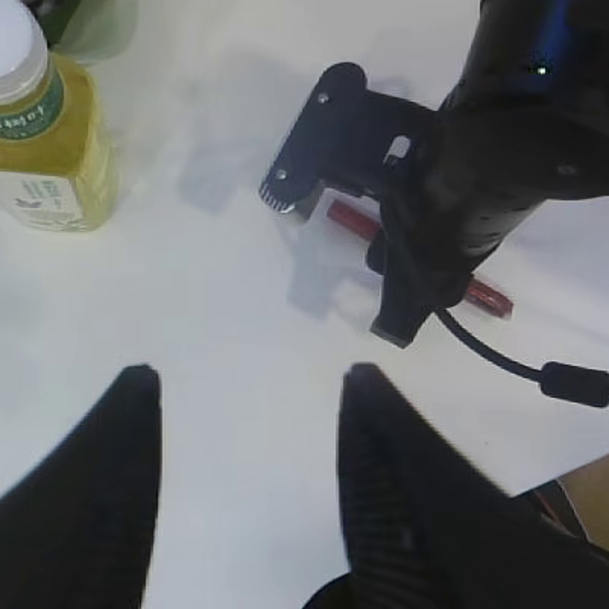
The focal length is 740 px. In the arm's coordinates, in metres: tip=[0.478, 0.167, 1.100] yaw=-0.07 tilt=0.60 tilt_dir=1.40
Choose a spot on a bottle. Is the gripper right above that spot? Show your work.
Bottle: pixel (32, 141)
Spot straight below the gripper: (202, 396)
Error right in the image: about -0.081 m
Error up in the image: about 0.110 m
Image right, in the arm's axes = (cos(yaw), sin(yaw)) = (cos(-0.07), sin(-0.07)) = (0.998, -0.070)
Image up, in the arm's axes = (-sin(yaw), cos(yaw)) = (0.070, 0.998)
Move = error right * image right + error up * image up = -0.081 * (0.998, -0.070) + 0.110 * (0.070, 0.998) = (-0.073, 0.115) m
Goal = tip + move = (0.478, 0.167) + (-0.073, 0.115) = (0.405, 0.282) m
Length of the move = sqrt((-0.073)^2 + 0.115^2) = 0.136 m
Lined up (within 0.02 m)? 0.136 >= 0.02, so no
